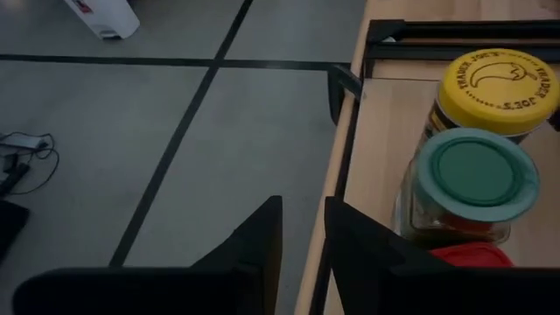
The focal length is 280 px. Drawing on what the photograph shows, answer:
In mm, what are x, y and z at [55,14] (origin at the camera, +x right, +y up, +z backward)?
(-2219, 1424, -2744)

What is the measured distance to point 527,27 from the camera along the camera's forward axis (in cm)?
43.4

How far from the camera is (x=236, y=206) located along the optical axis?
130.6 centimetres

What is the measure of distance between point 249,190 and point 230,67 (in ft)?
2.944

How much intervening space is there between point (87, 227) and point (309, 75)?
1431mm

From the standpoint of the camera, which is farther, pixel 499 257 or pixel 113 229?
pixel 113 229

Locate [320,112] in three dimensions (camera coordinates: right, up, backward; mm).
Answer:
(202, 249, -1489)

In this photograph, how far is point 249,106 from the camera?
5.282 feet

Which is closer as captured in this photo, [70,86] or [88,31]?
[70,86]

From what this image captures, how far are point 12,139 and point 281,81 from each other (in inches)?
70.71

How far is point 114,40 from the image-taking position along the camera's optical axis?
2.289 metres

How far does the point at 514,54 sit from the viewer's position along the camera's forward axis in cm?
13.9

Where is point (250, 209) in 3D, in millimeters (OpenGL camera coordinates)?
(-143, -225, -1287)

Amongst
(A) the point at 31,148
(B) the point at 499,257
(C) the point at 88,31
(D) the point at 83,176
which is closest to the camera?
(B) the point at 499,257

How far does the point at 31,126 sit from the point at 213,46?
1.367 meters

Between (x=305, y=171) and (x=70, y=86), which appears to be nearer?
(x=305, y=171)

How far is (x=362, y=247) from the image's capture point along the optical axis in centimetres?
7.3

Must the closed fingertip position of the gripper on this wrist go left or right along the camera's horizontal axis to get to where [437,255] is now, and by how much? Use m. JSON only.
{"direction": "right", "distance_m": 0.060}

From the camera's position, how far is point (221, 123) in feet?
5.199

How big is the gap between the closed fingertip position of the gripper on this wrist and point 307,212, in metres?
1.143

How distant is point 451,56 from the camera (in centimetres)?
45.9

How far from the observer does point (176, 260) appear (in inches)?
48.60

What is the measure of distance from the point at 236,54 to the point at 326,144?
37.53 inches

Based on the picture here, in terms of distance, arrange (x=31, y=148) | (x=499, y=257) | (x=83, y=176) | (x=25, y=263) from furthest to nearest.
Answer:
(x=31, y=148), (x=83, y=176), (x=25, y=263), (x=499, y=257)

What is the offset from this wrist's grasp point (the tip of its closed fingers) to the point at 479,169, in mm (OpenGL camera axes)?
(71, 15, -5)

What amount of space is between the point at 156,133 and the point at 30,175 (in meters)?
0.818

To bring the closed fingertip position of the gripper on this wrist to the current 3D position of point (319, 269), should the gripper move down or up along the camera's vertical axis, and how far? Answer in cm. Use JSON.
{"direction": "down", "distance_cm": 11.1}
